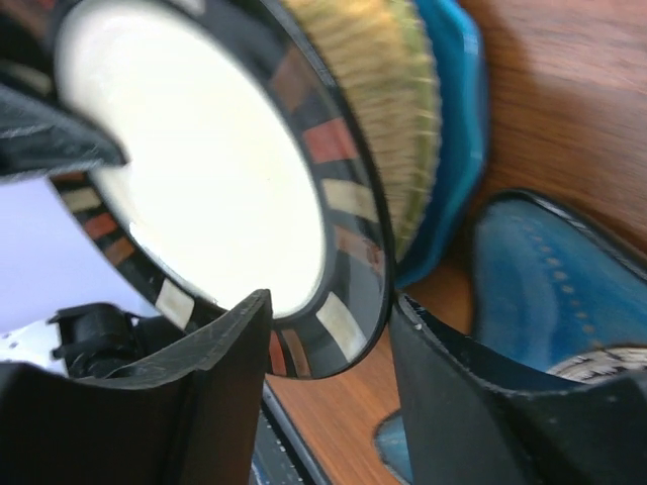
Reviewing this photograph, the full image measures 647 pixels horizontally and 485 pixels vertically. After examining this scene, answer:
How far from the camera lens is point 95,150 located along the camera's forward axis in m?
0.20

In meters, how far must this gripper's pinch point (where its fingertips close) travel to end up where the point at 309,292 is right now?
0.03

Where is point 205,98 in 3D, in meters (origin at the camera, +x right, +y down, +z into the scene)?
(-0.047, -0.057, 0.149)

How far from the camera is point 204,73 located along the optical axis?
141mm

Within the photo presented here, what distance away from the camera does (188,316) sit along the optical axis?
0.26m

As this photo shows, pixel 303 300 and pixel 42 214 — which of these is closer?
pixel 303 300

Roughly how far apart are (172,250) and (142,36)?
0.12 metres

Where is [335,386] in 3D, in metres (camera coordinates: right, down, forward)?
(0.003, 0.102, 0.294)

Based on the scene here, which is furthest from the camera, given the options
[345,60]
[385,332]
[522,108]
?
[385,332]

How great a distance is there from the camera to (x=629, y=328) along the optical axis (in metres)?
0.13

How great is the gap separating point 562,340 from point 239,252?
0.15 metres

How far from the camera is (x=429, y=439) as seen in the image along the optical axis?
0.294ft

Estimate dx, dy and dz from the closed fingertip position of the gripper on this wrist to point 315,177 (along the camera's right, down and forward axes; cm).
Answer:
(-0.4, -4.1, -1.9)

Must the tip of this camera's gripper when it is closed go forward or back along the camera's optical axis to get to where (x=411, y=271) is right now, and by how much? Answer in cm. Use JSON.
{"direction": "forward", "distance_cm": 3.9}

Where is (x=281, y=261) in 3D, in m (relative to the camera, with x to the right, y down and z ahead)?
(-0.023, 0.006, 0.183)

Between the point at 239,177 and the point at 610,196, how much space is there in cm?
14.2

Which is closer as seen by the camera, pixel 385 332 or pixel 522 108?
pixel 522 108

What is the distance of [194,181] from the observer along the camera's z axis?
0.613 feet

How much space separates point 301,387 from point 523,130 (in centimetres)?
25.7

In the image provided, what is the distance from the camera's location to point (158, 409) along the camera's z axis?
0.06 metres

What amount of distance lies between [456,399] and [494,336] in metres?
0.09

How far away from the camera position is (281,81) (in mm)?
114

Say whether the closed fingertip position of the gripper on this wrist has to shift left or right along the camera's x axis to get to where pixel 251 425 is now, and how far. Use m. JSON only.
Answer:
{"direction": "left", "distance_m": 0.022}

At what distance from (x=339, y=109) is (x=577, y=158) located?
0.10 meters

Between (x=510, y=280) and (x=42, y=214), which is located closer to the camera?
(x=510, y=280)

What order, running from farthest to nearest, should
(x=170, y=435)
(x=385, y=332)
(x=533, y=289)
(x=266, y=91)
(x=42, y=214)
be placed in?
(x=42, y=214)
(x=385, y=332)
(x=533, y=289)
(x=266, y=91)
(x=170, y=435)

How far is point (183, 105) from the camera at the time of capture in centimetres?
15.9
